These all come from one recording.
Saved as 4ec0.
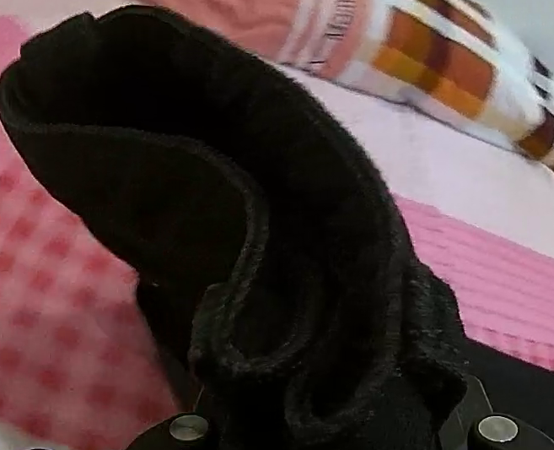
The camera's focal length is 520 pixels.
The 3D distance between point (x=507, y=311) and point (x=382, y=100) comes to 11.5 inches.
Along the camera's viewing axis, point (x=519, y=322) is 16.9 inches out.
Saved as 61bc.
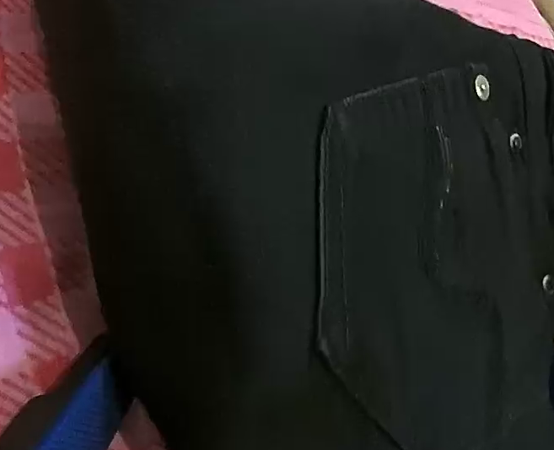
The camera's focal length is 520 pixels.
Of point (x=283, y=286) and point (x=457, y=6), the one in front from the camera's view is point (x=283, y=286).
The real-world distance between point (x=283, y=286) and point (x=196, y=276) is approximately 0.7 inches.
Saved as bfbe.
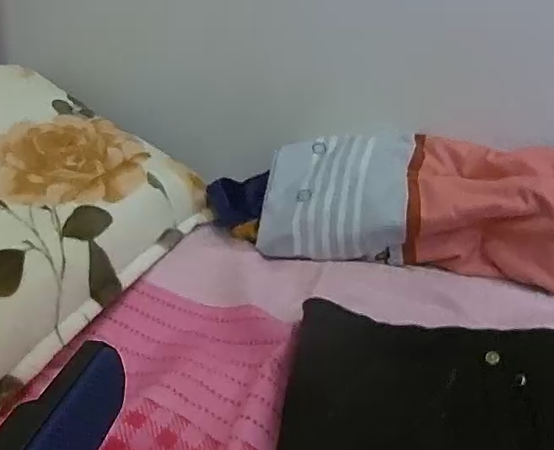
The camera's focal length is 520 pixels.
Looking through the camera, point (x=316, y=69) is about 24.1 inches away.
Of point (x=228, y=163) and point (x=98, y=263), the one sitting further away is point (x=228, y=163).
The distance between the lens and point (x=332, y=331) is 15.0 inches.
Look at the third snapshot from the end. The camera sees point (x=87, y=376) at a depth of 9.9 inches.
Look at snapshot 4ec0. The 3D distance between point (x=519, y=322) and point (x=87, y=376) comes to 14.3 inches.
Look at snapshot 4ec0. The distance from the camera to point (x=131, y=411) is 9.8 inches.
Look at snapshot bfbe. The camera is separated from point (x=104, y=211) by 18.2 inches.
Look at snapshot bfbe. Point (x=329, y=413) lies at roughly 12.8 inches from the camera.
